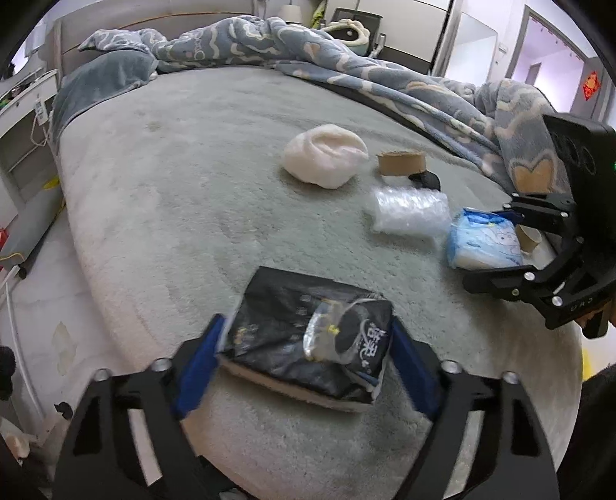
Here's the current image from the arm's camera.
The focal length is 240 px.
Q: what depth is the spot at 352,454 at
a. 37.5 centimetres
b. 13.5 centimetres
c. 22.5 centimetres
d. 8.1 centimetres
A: d
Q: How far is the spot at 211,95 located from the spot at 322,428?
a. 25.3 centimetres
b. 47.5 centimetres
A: b
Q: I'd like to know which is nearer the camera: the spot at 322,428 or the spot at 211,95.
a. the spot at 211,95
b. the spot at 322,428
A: b
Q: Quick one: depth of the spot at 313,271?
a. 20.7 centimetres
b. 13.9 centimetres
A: b
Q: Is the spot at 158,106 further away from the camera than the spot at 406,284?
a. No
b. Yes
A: b
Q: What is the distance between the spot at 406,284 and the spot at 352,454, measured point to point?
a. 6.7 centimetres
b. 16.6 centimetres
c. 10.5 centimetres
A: c
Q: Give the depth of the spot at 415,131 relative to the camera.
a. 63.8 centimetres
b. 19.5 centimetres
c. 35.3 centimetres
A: c
